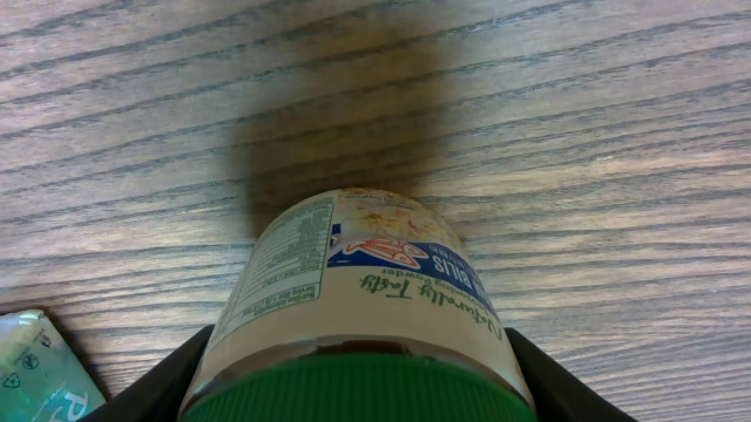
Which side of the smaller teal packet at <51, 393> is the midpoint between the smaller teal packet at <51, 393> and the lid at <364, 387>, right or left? right
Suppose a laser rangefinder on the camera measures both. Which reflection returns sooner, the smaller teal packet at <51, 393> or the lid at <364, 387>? the lid
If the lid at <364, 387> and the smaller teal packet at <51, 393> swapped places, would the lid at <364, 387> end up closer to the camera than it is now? no
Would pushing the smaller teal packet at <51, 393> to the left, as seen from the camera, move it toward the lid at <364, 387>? no
